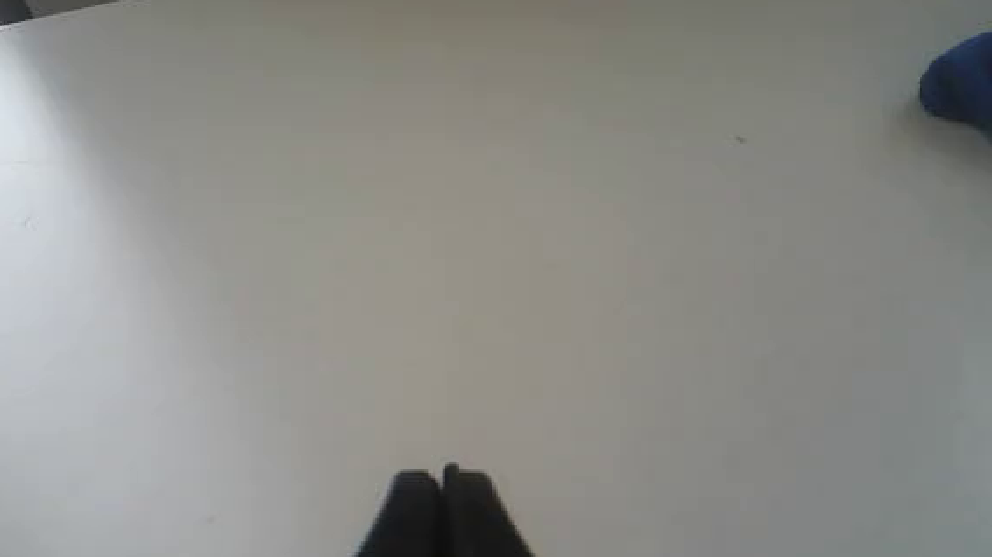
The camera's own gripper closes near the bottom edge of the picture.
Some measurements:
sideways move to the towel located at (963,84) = 0.212m right
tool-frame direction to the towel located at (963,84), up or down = up
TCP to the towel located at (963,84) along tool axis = 0.256m
